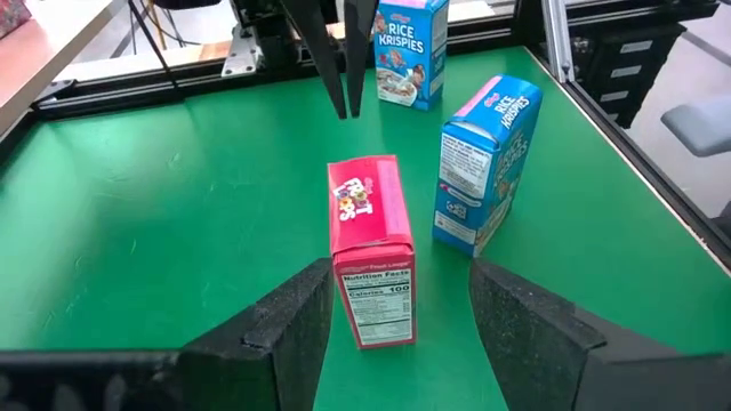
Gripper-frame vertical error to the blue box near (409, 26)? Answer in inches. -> up by 4.1 inches
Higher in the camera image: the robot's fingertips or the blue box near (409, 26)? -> the blue box near (409, 26)
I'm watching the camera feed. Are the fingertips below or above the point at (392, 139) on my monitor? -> below
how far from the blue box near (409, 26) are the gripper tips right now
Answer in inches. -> 13.8 inches
